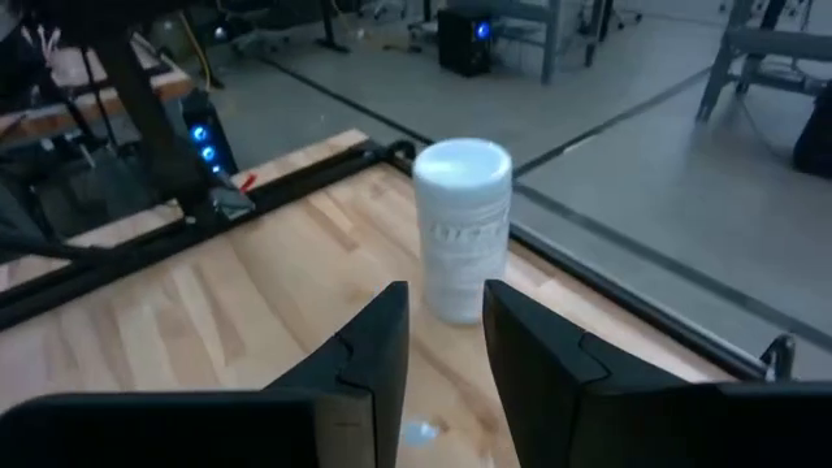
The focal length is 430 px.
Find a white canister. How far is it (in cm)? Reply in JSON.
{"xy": [463, 164], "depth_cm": 45.2}
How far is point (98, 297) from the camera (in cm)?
64.7
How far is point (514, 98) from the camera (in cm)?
318.6
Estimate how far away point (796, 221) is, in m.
1.906
